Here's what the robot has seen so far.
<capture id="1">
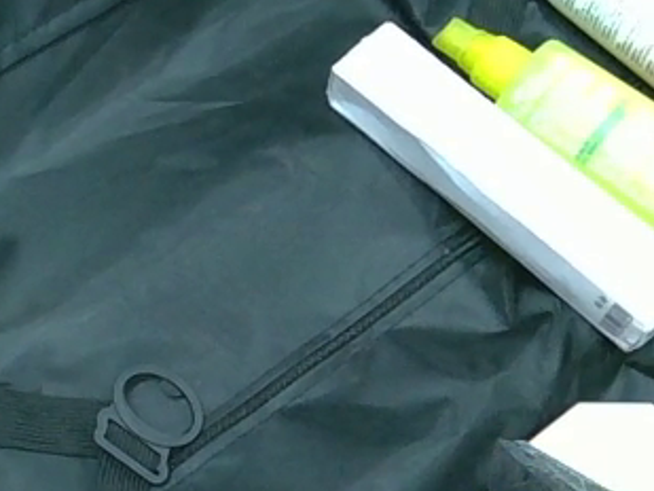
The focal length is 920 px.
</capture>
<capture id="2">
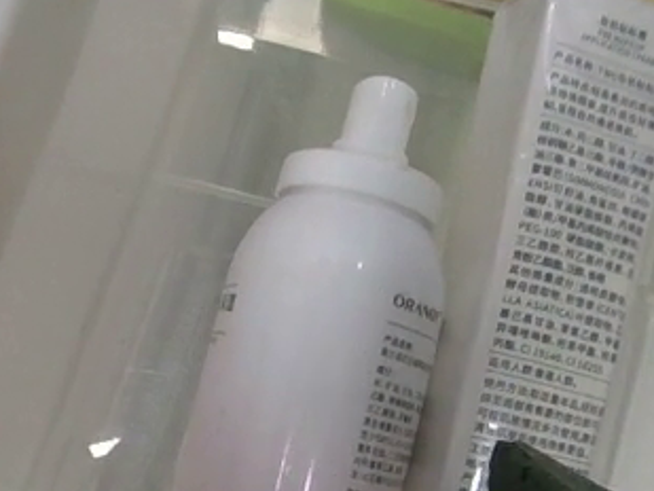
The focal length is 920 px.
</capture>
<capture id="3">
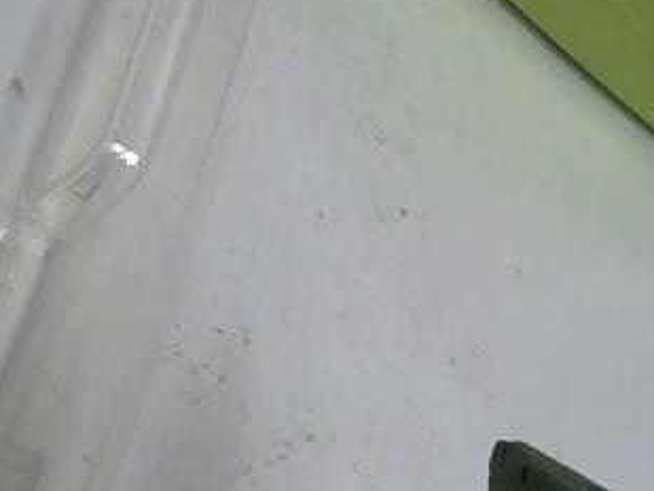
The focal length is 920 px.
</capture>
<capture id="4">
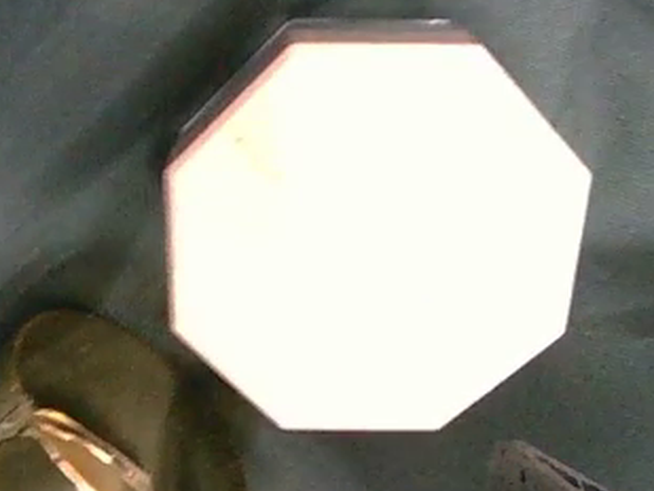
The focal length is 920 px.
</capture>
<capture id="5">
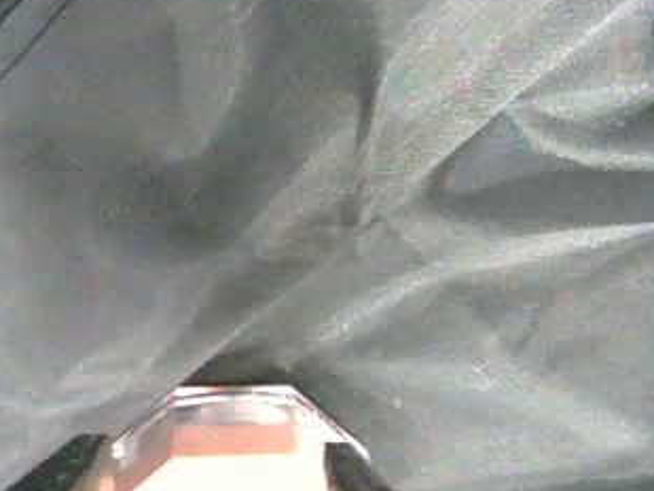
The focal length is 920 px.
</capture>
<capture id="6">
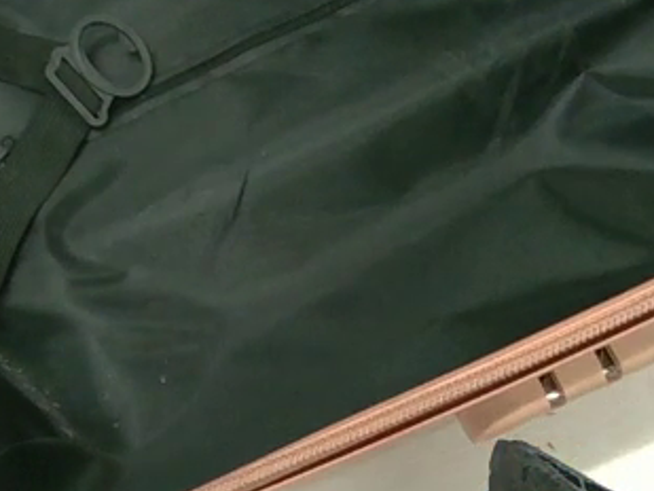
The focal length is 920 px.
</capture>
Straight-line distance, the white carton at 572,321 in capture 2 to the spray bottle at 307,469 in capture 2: 0.058 m.
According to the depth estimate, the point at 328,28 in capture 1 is 0.434 m from the camera.
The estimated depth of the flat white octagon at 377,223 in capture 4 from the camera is 0.141 m.
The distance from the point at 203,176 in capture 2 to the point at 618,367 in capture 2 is 0.213 m.
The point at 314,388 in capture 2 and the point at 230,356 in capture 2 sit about 0.018 m from each other.
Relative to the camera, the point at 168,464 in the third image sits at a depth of 0.218 m.
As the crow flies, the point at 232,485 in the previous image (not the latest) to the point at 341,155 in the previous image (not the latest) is 0.069 m.
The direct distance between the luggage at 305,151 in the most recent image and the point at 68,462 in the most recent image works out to 0.150 m.
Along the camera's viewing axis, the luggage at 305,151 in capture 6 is 0.366 m out.
